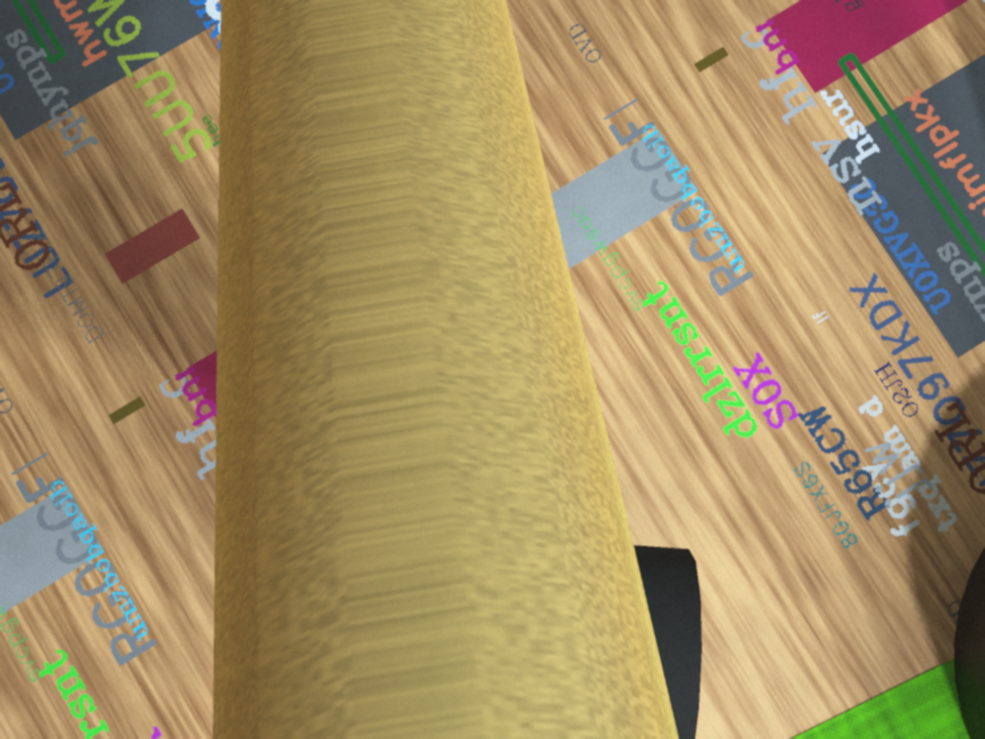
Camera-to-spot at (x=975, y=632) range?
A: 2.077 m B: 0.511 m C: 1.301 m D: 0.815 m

B

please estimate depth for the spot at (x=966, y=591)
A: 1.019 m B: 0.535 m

B

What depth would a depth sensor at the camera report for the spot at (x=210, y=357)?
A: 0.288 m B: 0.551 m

B

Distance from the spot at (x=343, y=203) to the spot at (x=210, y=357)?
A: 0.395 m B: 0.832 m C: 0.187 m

A

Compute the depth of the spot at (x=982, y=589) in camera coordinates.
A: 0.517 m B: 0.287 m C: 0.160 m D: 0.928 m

A

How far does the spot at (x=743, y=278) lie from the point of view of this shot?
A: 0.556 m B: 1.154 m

A

